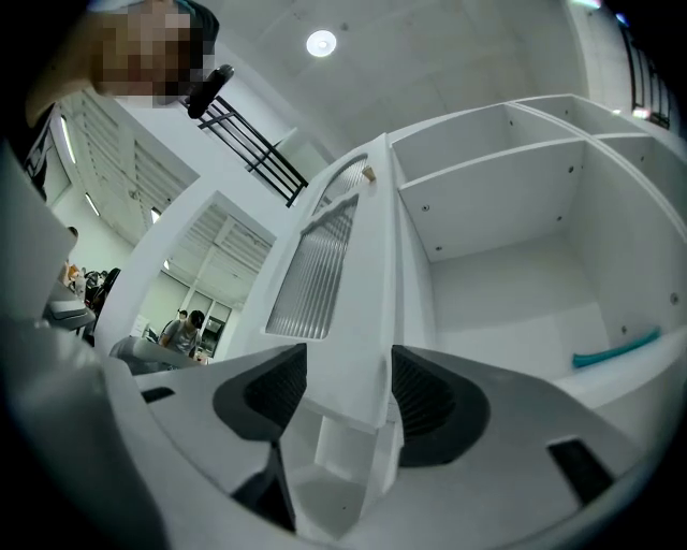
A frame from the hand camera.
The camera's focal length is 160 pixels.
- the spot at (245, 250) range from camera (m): 2.51
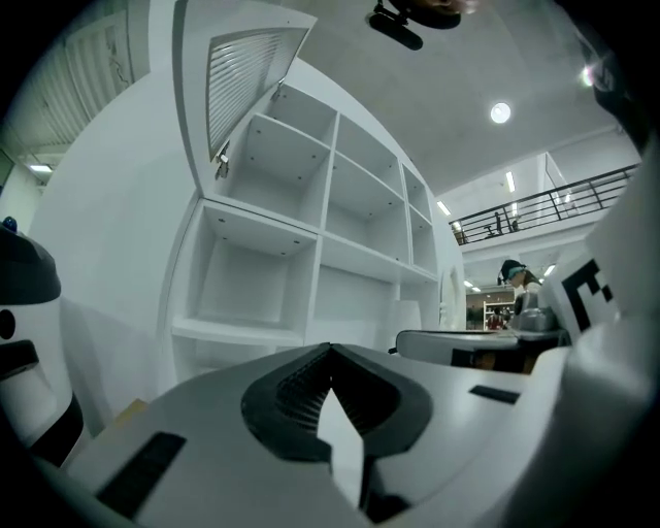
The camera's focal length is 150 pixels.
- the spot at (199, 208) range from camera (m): 0.24
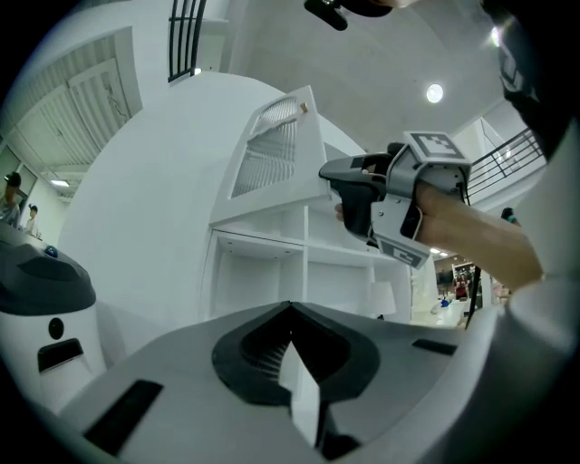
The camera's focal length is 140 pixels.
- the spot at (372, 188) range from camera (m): 0.15
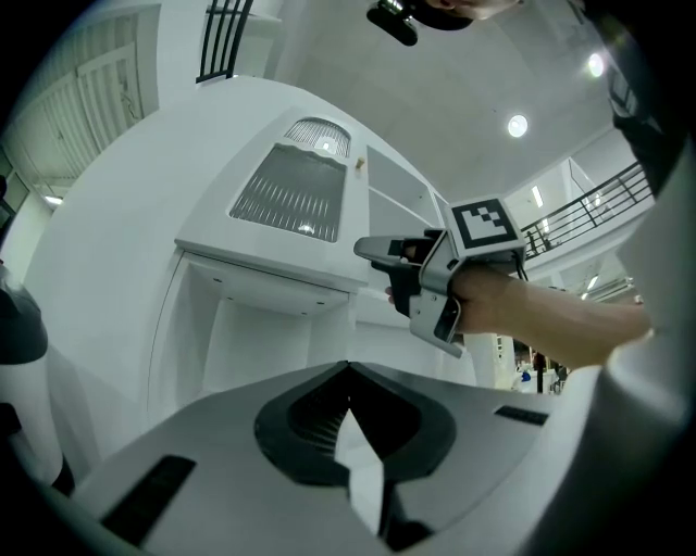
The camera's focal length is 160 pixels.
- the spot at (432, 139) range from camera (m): 3.19
